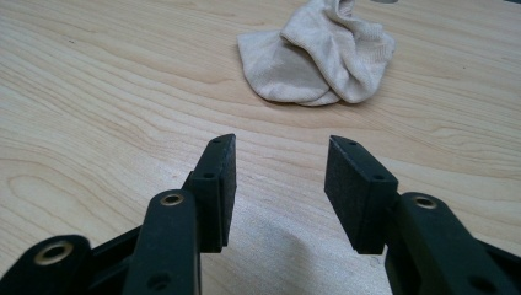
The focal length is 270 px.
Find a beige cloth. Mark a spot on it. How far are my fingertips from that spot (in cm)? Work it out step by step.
Where the fingertips would meet: pixel (281, 162), depth ≈ 11.2 cm
Beige cloth: pixel (315, 63), depth ≈ 17.8 cm
Ahead = object depth - fingertip depth = 17.8 - 11.2 = 6.6 cm
Right of the fingertips ≈ 2.8 cm
Down from the fingertips ≈ -6.2 cm
Distance = √(ahead² + right² + down²) = √(6.6² + 2.8² + (-6.2)²) = 9.5 cm
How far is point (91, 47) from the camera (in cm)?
21.4
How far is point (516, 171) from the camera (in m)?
0.16
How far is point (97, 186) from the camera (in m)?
0.14
